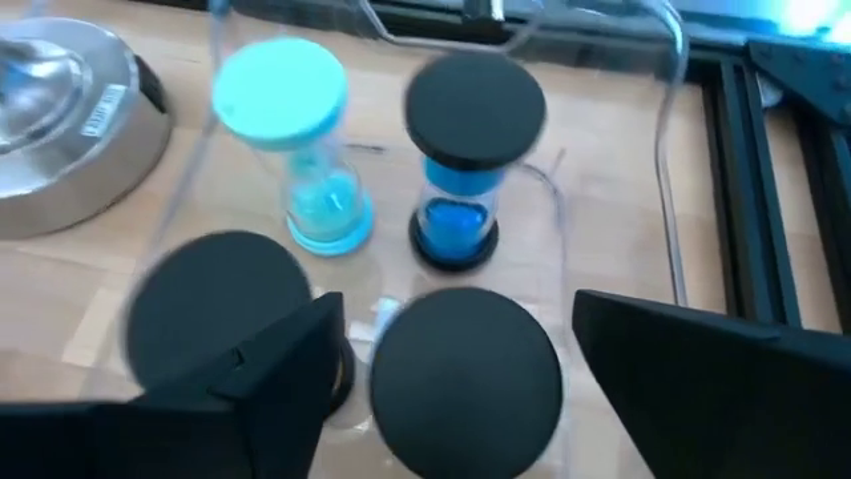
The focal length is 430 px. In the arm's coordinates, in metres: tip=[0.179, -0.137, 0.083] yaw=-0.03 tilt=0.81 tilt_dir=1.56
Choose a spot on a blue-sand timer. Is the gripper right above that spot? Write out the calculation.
Blue-sand timer: pixel (474, 113)
Going straight down, the gripper lands at: (465, 313)
Gap right in the image ≈ 0.004 m
Gap up in the image ≈ 0.063 m
Image right, in the arm's axes = (cos(yaw), sin(yaw)) = (cos(-0.03), sin(-0.03)) = (1.000, -0.030)
Image up, in the arm's axes = (-sin(yaw), cos(yaw)) = (0.030, 1.000)
Move = gap right × image right + gap up × image up = 0.004 × (1.000, -0.030) + 0.063 × (0.030, 1.000) = (0.006, 0.063) m
Target = tip + move = (0.179, -0.137) + (0.006, 0.063) = (0.185, -0.074) m
Length of the move = √(0.006² + 0.063²) = 0.063 m
Lined up (within 0.02 m)? 0.063 ≥ 0.02, so no
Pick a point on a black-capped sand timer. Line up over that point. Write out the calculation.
Black-capped sand timer: pixel (464, 366)
Going straight down, the gripper lands at: (465, 313)
Gap right in the image ≈ -0.001 m
Gap up in the image ≈ -0.014 m
Image right, in the arm's axes = (cos(yaw), sin(yaw)) = (cos(-0.03), sin(-0.03)) = (1.000, -0.030)
Image up, in the arm's axes = (-sin(yaw), cos(yaw)) = (0.030, 1.000)
Move = gap right × image right + gap up × image up = -0.001 × (1.000, -0.030) + (-0.014) × (0.030, 1.000) = (-0.001, -0.014) m
Target = tip + move = (0.179, -0.137) + (-0.001, -0.014) = (0.178, -0.151) m
Length of the move = √((-0.001)² + (-0.014)²) = 0.014 m
Lined up before the move (within 0.02 m)? 0.014 < 0.02, so yes
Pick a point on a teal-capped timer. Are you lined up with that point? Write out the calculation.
Teal-capped timer: pixel (285, 92)
Going straight down, the gripper lands at: (465, 313)
Gap right in the image ≈ -0.057 m
Gap up in the image ≈ 0.073 m
Image right, in the arm's axes = (cos(yaw), sin(yaw)) = (cos(-0.03), sin(-0.03)) = (1.000, -0.030)
Image up, in the arm's axes = (-sin(yaw), cos(yaw)) = (0.030, 1.000)
Move = gap right × image right + gap up × image up = -0.057 × (1.000, -0.030) + 0.073 × (0.030, 1.000) = (-0.055, 0.075) m
Target = tip + move = (0.179, -0.137) + (-0.055, 0.075) = (0.124, -0.062) m
Length of the move = √((-0.055)² + 0.075²) = 0.093 m
Lined up (within 0.02 m)? 0.093 ≥ 0.02, so no
